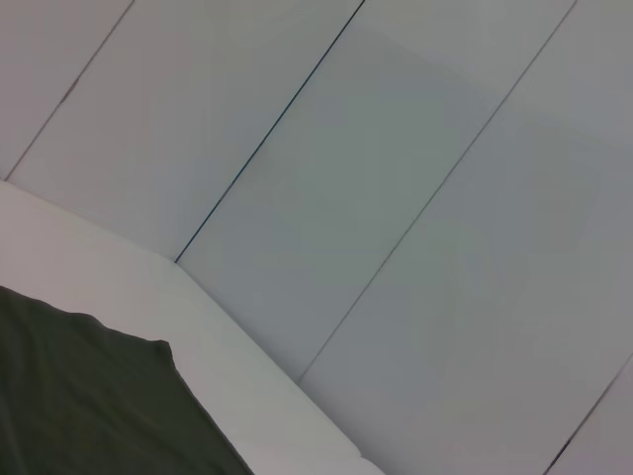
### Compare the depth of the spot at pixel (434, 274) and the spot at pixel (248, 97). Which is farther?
The spot at pixel (248, 97).

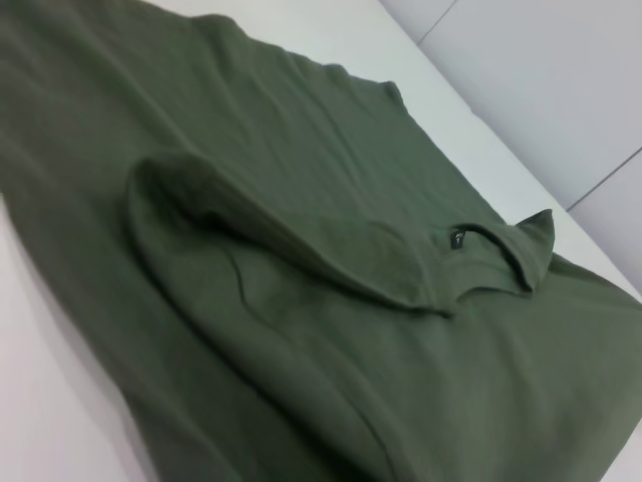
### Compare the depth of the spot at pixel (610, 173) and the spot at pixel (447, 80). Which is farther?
The spot at pixel (447, 80).

